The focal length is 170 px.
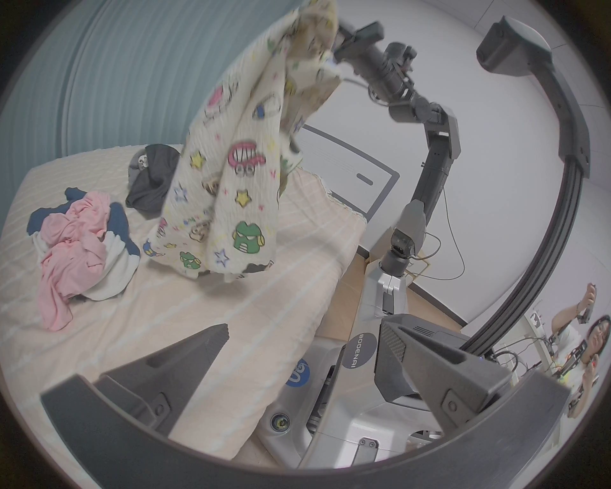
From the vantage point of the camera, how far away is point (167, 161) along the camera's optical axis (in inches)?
16.00

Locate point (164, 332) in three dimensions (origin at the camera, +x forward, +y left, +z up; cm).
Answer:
(21.7, 25.4, -15.9)

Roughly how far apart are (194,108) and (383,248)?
83.77 inches

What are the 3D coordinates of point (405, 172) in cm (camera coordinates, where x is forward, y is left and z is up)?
(113.9, -81.0, 58.1)

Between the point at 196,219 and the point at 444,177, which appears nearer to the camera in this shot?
the point at 196,219

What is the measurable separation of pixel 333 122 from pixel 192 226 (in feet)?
4.953

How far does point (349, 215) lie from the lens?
115.6cm

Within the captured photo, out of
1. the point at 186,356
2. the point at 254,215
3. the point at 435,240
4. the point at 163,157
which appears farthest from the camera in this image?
the point at 435,240

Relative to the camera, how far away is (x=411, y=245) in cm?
40.0

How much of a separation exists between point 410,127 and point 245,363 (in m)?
1.697

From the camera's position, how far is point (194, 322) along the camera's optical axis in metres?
0.261

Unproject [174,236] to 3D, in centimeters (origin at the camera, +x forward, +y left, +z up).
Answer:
(22.6, 21.4, 1.2)

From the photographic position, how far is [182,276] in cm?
31.7

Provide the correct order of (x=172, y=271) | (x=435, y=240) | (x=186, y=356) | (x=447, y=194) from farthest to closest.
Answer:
(x=435, y=240) > (x=447, y=194) > (x=172, y=271) > (x=186, y=356)

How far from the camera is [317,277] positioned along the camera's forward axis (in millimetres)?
526

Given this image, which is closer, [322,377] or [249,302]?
[249,302]

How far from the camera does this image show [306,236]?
2.249 ft

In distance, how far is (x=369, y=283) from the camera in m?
0.460

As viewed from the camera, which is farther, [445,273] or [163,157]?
[445,273]

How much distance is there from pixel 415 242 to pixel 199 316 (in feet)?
1.783

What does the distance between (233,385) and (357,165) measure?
1.474 m

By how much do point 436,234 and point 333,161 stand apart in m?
1.135

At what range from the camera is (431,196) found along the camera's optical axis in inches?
13.61
